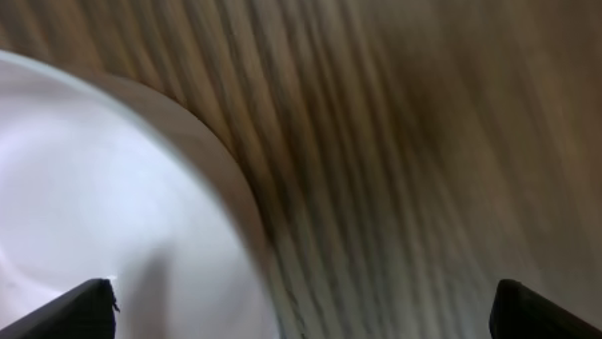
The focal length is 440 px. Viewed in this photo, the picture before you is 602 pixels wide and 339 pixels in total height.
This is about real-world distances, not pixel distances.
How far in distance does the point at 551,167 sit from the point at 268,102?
80mm

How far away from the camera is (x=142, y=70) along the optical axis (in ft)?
0.39

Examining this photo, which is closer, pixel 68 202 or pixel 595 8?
pixel 595 8

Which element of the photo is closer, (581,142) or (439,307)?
(581,142)

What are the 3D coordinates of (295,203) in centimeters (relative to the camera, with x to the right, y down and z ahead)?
(-0.2, 1.0, 12.8)

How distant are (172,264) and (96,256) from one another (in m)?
0.03

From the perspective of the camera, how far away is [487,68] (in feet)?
0.36

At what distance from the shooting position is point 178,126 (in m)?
0.12

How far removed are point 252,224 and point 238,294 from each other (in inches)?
1.01

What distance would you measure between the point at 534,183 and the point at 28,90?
141 millimetres

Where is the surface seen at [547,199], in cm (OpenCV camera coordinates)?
(6.9, 0.8, 12.1)

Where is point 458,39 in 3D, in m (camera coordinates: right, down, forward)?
(0.040, -0.033, 0.109)

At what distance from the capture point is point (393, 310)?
138 mm

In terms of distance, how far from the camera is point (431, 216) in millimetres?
126

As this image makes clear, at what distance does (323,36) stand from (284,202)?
0.05 meters

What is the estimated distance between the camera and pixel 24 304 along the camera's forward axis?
14.3 cm

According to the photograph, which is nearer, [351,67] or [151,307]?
[351,67]

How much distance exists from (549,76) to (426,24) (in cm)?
3.5

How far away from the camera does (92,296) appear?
0.09 meters

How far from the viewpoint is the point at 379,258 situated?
0.432 ft

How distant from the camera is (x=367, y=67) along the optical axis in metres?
0.11
